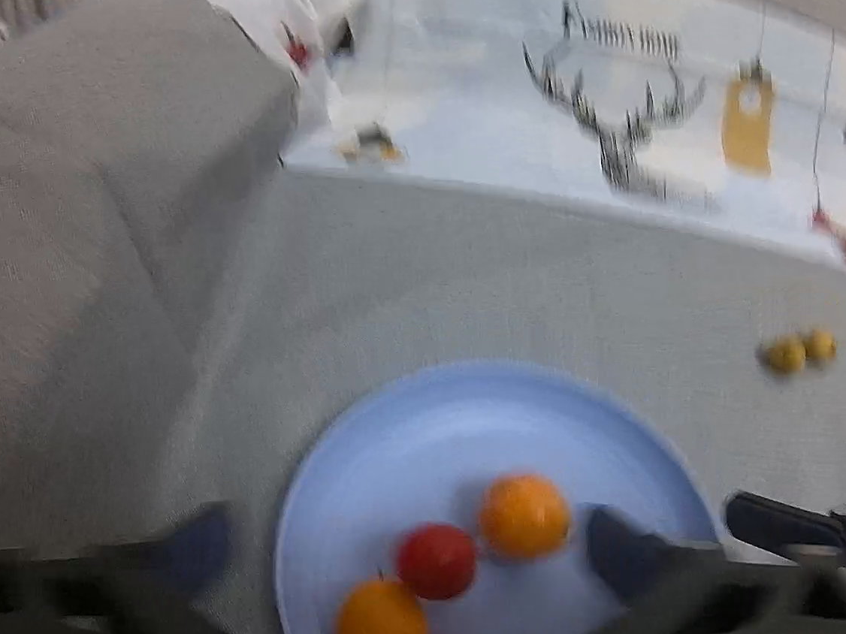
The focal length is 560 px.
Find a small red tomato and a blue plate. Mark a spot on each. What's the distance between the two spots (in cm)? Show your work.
Small red tomato: at (437, 555), depth ≈ 19.2 cm
Blue plate: at (417, 450), depth ≈ 25.6 cm
Difference in the image plane ≈ 3.0 cm
Depth difference = 25.6 − 19.2 = 6.4 cm
Straight-line distance = √(difference in the image plane² + depth difference²) = √(3.0² + 6.4²) = 7.1 cm
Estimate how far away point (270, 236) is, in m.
0.352
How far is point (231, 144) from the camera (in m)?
0.271
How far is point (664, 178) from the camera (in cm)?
46.0
